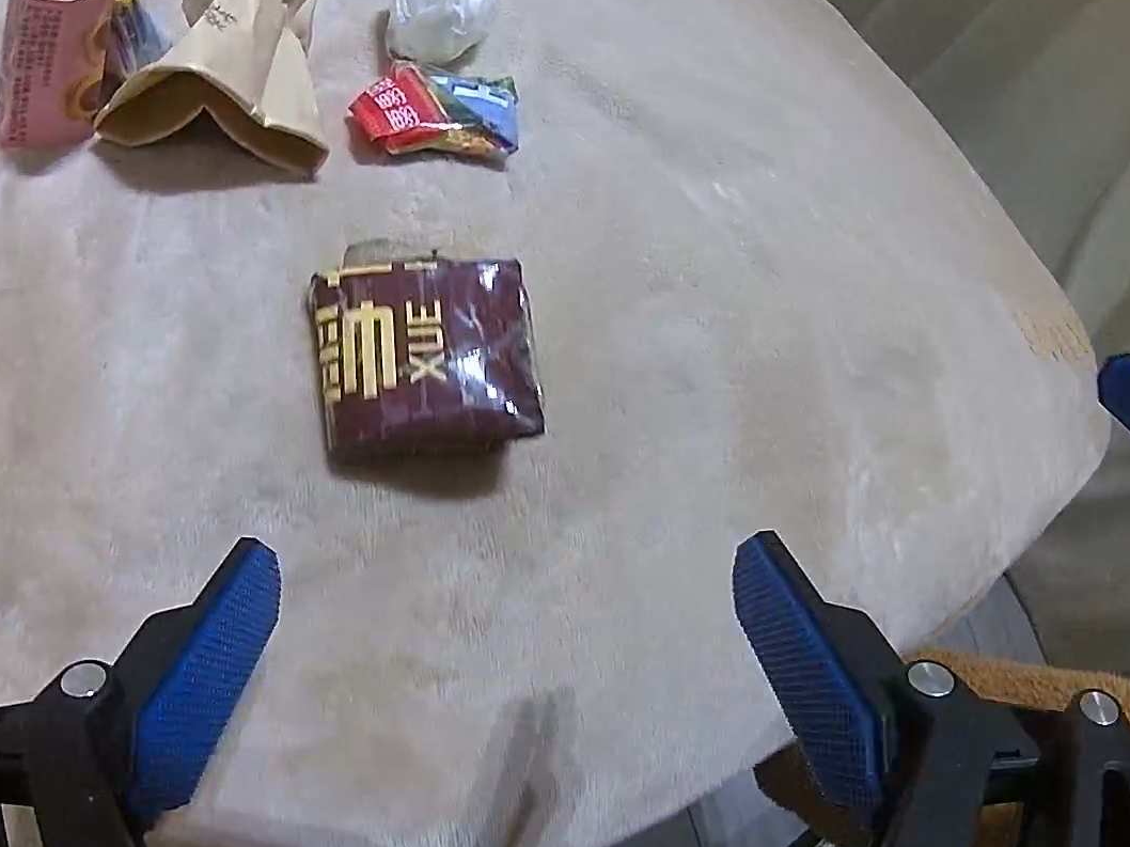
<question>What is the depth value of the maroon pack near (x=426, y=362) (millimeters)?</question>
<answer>161 mm</answer>
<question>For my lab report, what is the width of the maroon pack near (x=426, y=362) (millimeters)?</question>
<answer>58 mm</answer>
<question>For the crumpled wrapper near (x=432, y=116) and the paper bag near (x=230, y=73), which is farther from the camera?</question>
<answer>the crumpled wrapper</answer>
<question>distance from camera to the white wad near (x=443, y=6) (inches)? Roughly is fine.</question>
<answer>9 in</answer>
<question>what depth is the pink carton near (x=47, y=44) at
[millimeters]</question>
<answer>131 mm</answer>
